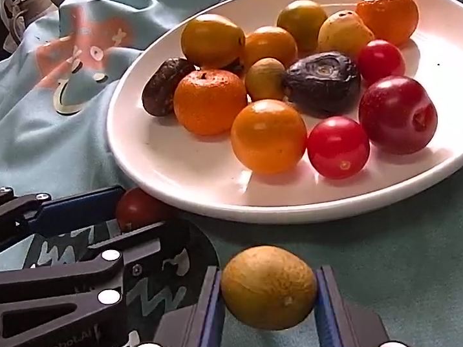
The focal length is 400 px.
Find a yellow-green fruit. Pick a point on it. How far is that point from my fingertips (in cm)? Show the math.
Where the fingertips would meet: pixel (275, 287), depth ~ 12.9 cm
Yellow-green fruit: pixel (269, 288), depth ~ 10.6 cm
Forward = object depth - fingertip depth = 10.6 - 12.9 = -2.3 cm
Right of the fingertips ~ -0.2 cm
Down from the fingertips ~ -0.6 cm
Distance = sqrt(forward**2 + right**2 + down**2) = sqrt((-2.3)**2 + (-0.2)**2 + (-0.6)**2) = 2.4 cm
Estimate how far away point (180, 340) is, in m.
0.087
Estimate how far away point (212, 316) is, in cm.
9.6
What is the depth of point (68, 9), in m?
0.409
